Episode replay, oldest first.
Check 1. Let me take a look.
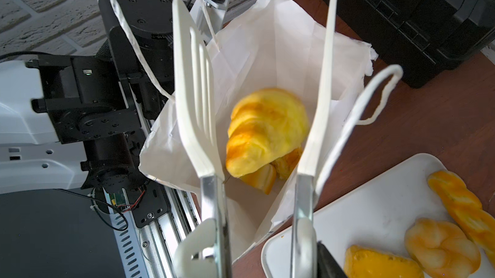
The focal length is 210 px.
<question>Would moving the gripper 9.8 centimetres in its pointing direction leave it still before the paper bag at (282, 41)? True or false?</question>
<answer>true</answer>
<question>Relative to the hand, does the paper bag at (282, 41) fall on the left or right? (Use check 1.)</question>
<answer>right</answer>
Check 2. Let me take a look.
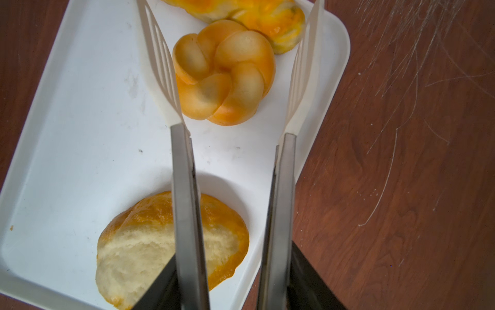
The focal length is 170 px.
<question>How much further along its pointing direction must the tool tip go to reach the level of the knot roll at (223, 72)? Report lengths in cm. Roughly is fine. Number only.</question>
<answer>10</answer>
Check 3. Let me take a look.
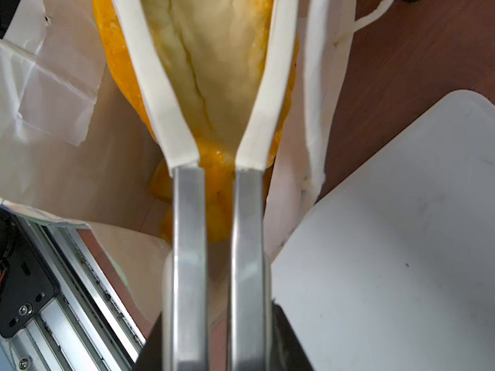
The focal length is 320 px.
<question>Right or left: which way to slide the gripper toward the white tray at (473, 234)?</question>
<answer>right</answer>
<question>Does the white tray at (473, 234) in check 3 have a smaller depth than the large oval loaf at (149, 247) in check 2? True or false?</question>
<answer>false</answer>
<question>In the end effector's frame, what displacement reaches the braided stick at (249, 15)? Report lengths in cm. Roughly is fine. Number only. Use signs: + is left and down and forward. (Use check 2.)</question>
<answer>-1, -12, 12</answer>
